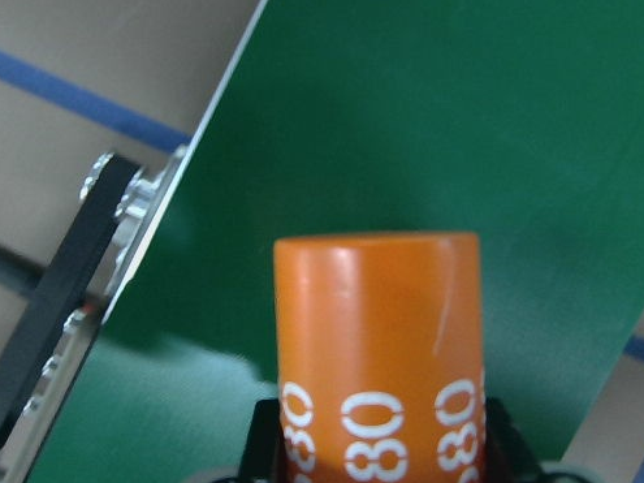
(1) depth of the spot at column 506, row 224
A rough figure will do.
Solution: It's 18cm away.
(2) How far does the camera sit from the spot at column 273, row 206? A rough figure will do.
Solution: Depth: 18cm.
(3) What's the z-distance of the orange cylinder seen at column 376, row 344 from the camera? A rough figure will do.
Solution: The orange cylinder seen at column 376, row 344 sits about 12cm away.
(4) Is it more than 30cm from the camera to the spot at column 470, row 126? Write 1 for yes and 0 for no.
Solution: 0
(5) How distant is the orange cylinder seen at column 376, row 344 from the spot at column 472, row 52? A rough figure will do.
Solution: roughly 10cm
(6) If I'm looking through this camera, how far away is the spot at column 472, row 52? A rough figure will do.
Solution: Maybe 17cm.
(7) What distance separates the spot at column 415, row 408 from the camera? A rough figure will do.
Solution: Its depth is about 12cm.
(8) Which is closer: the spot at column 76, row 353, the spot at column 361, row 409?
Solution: The spot at column 361, row 409 is nearer.
